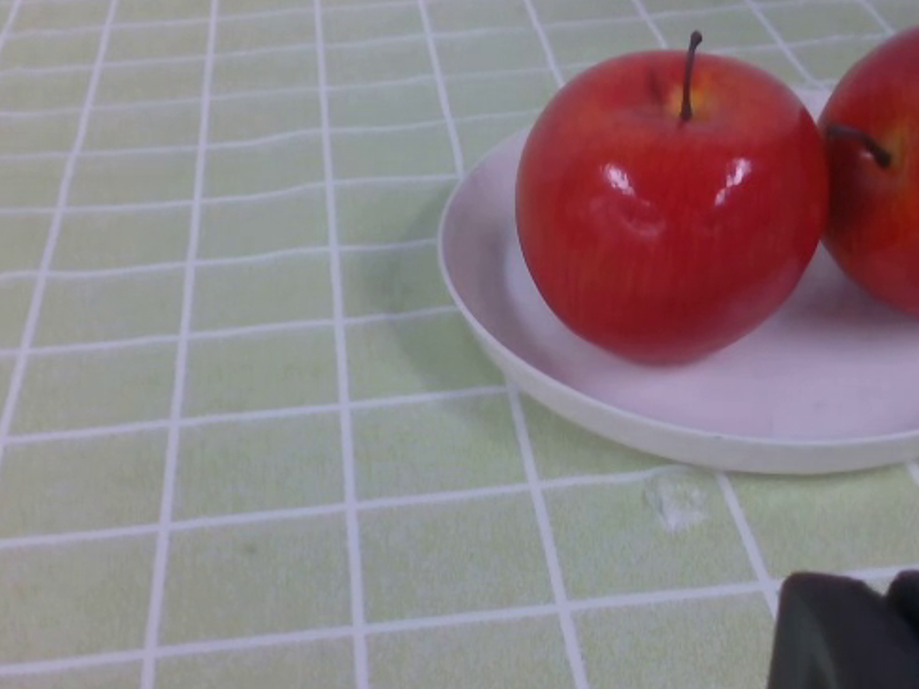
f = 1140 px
Input: Would the robot find the apple at pixel <672, 174> narrow enough for its fingers, which open to 4.8 centimeters? Yes or no?
Output: No.
Input: The apple at pixel <672, 174> is the target. Which way does the white plate at pixel <844, 384> have to move in the image to reach it, right or left?
Output: Left.
Input: Given the apple at pixel <672, 174>, is the white plate at pixel <844, 384> down or up from it in the picture?
Output: Down.
